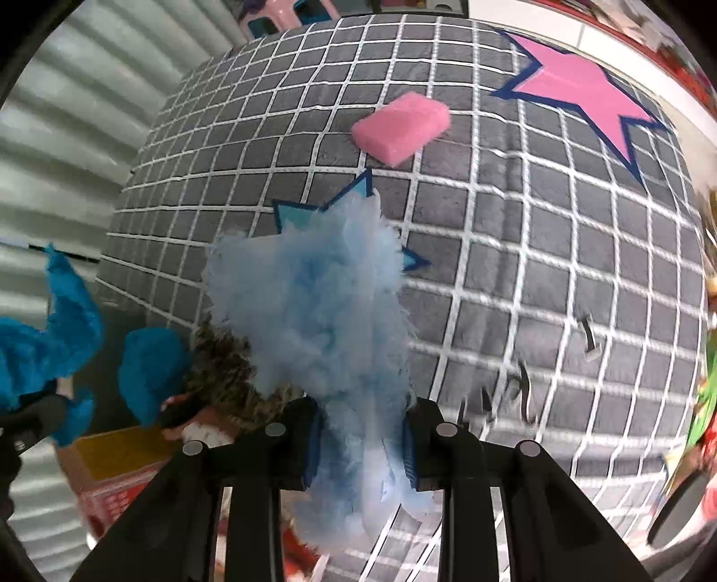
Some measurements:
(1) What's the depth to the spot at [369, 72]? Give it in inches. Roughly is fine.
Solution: roughly 8 inches
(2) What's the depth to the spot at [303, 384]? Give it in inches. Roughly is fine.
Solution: roughly 4 inches
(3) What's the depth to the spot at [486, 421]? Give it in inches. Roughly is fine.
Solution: roughly 6 inches
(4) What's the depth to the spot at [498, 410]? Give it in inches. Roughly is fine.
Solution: roughly 6 inches
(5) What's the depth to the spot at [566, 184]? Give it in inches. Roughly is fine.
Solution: roughly 6 inches
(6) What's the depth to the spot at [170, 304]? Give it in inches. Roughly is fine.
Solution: roughly 9 inches
